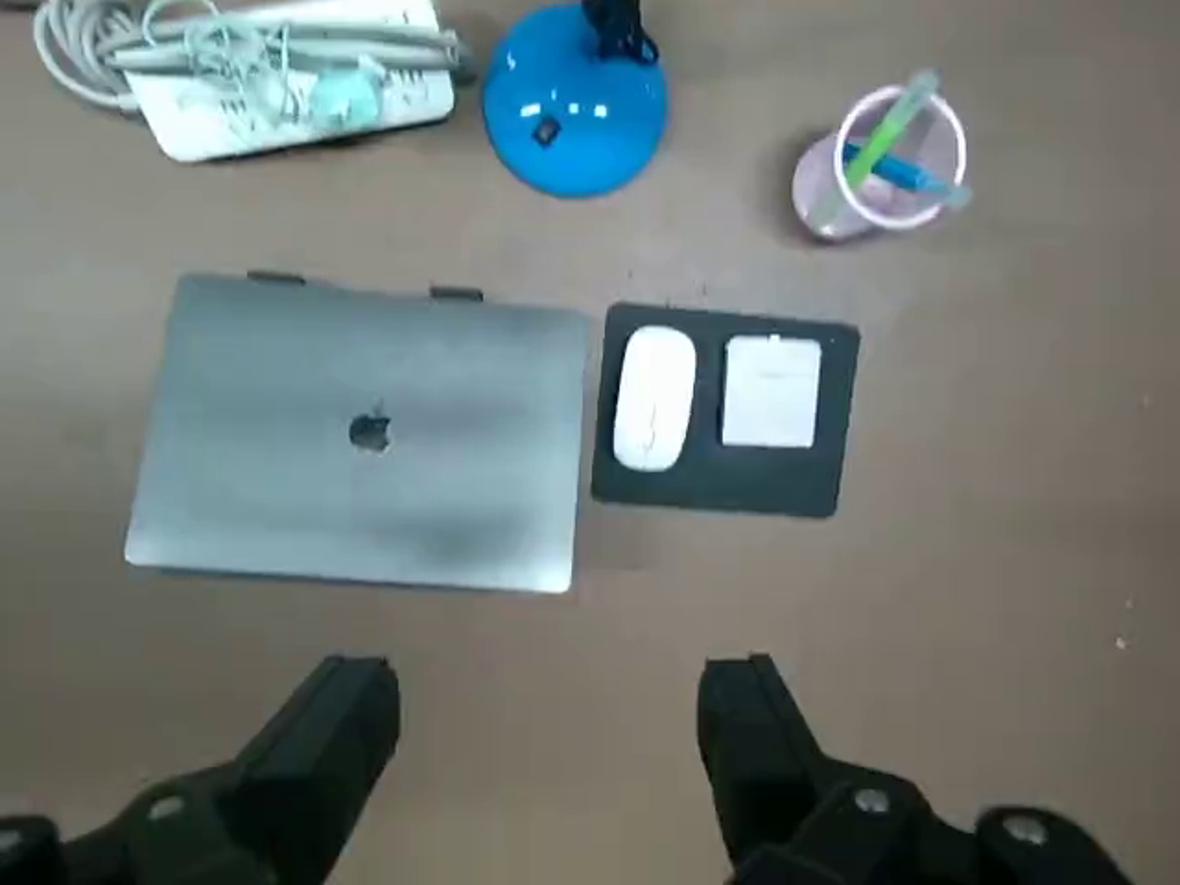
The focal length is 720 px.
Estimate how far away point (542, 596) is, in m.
0.60
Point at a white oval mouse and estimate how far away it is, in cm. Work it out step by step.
Position in the image: (657, 382)
Edges: (644, 471), (665, 327)
Size in pixels = √((665 - 644)² + (471 - 327)²) = 146 px
Physical size ≈ 11.5 cm
Depth = focal length × physical size / size in pixels = 720 × 11.5 / 146 = 56.7 cm
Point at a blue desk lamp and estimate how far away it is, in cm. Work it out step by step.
Position in the image: (576, 91)
Edges: (486, 117), (663, 84)
Size in pixels = √((663 - 486)² + (117 - 84)²) = 180 px
Physical size ≈ 13.6 cm
Depth = focal length × physical size / size in pixels = 720 × 13.6 / 180 = 54.4 cm
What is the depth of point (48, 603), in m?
0.58
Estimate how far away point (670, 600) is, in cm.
60.7
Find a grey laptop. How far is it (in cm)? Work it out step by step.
Position in the image: (345, 434)
Edges: (150, 419), (580, 452)
Size in pixels = √((580 - 150)² + (452 - 419)²) = 431 px
Physical size ≈ 30.8 cm
Depth = focal length × physical size / size in pixels = 720 × 30.8 / 431 = 51.5 cm
